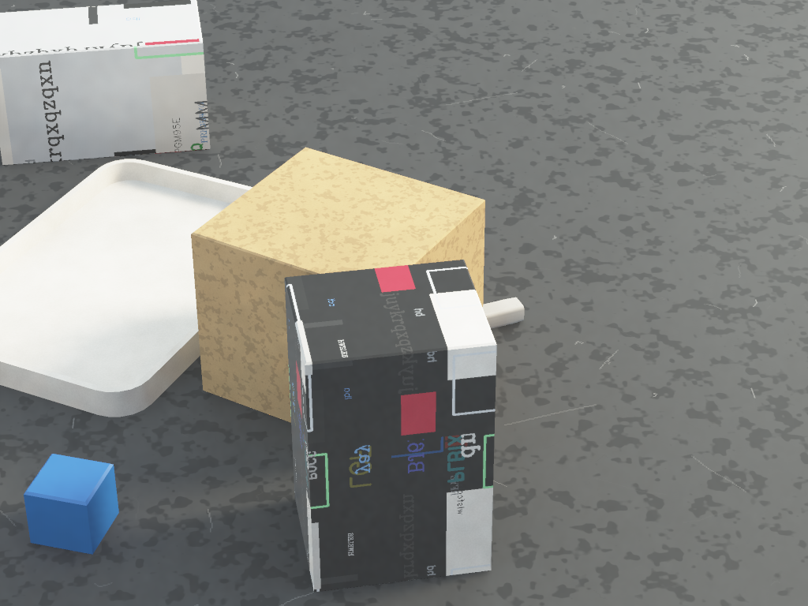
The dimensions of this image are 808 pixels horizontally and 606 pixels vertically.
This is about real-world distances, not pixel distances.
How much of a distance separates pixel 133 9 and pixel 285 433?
1.140ft

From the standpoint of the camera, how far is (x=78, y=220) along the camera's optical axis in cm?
107.4

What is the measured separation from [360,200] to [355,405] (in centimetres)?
17.2

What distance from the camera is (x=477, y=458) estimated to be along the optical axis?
79.6cm

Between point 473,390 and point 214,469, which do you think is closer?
point 473,390

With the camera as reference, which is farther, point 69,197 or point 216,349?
point 69,197

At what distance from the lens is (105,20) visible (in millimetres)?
1134

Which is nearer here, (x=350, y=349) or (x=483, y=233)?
(x=350, y=349)

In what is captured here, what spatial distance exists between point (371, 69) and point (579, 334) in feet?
1.054

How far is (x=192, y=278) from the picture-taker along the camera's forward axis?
3.359ft

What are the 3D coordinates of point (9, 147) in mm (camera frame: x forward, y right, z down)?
(1126, -231, -91)

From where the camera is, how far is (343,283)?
0.803 metres

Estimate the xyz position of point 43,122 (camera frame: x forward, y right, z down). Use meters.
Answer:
(1.121, -0.210, -0.105)

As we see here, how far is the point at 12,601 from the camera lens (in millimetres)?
818

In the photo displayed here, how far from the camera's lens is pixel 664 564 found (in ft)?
2.740

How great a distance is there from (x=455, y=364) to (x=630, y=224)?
1.084 feet

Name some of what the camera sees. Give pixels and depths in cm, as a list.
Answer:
- cube [71, 503]: 82.8 cm
- tray [107, 288]: 101.6 cm

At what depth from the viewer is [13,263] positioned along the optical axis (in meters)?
1.037
